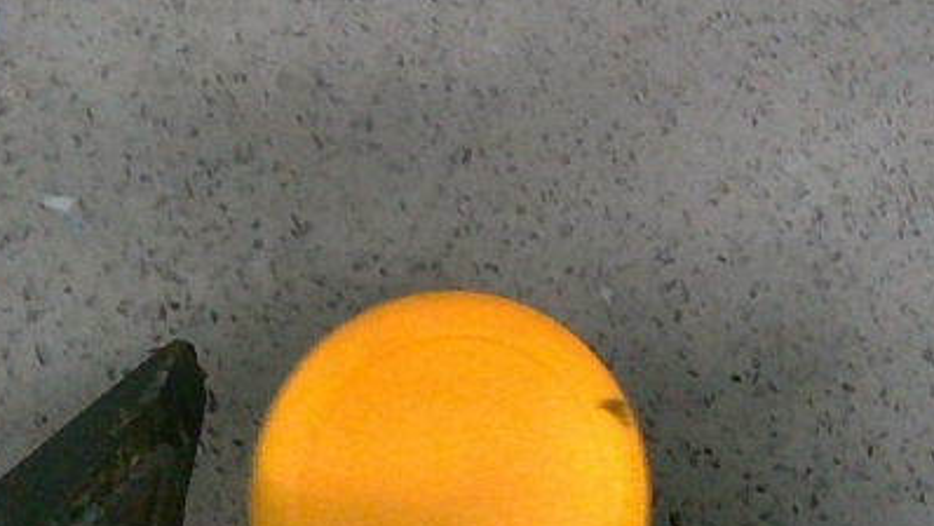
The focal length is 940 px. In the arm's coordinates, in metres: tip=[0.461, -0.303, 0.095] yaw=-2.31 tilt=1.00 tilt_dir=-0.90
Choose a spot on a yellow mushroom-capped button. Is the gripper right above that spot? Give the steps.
Yellow mushroom-capped button: pixel (451, 501)
Spot straight below the gripper: (576, 356)
Gap right in the picture ≈ -0.016 m
Gap up in the picture ≈ -0.016 m
Picture right, in the arm's axes = (cos(yaw), sin(yaw)) = (cos(-2.31), sin(-2.31)) = (-0.674, -0.739)
Picture up, in the arm's axes = (-sin(yaw), cos(yaw)) = (0.739, -0.674)
Move = gap right × picture right + gap up × picture up = -0.016 × (-0.674, -0.739) + (-0.016) × (0.739, -0.674) = (-0.001, 0.023) m
Goal = tip + move = (0.461, -0.303) + (-0.001, 0.023) = (0.460, -0.280) m
Distance to move = √((-0.001)² + 0.023²) = 0.023 m
Lined up (within 0.02 m)? 0.023 ≥ 0.02, so no
